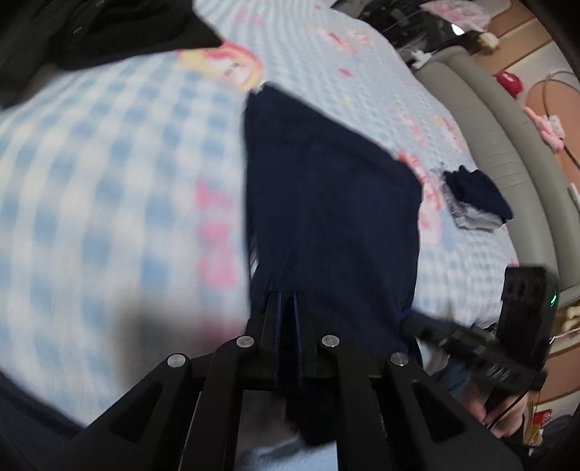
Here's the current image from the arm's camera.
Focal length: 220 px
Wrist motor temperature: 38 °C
What is the distance between the camera and pixel 305,157 (mm)? Reply in plain English.
Pixel 305,157 sits about 164 millimeters away.
how far away is the blue-checked bed sheet at 108,180 from the navy garment at 326,188
Use mm. Reply in plain English.
My estimate is 146 millimeters.
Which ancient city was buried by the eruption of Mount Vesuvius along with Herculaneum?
Pompeii
How far does the camera sit from pixel 229,400 (mm)? Reply in plain English.
Its depth is about 49 millimeters.
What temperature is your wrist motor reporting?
38 °C
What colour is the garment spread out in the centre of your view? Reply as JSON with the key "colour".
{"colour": "navy"}
depth check: the blue-checked bed sheet at 108,180 vs the navy garment at 326,188, which is farther
Reply in plain English.
That's the navy garment.
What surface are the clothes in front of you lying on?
A bed with a patterned sheet
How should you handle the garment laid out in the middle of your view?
Grip it gently by an edge and lift slowly so that the fabric doesn't bunch up or snag.
